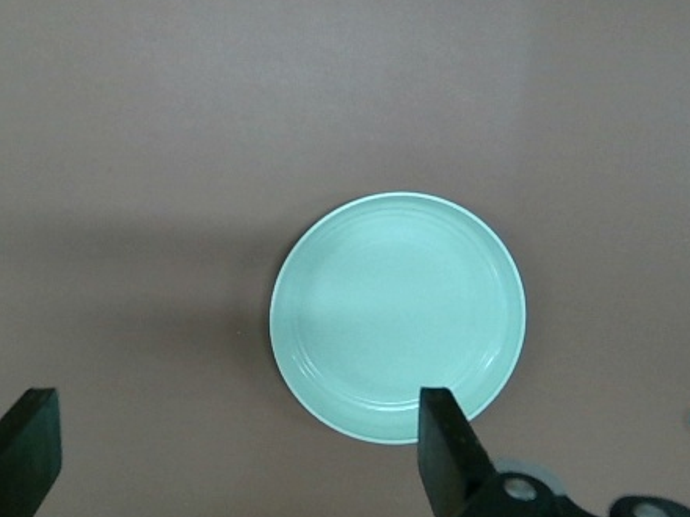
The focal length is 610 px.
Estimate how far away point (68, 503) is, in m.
0.493
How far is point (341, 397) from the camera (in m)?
0.480
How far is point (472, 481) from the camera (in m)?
0.113
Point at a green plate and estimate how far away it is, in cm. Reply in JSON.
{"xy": [397, 298], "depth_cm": 48.4}
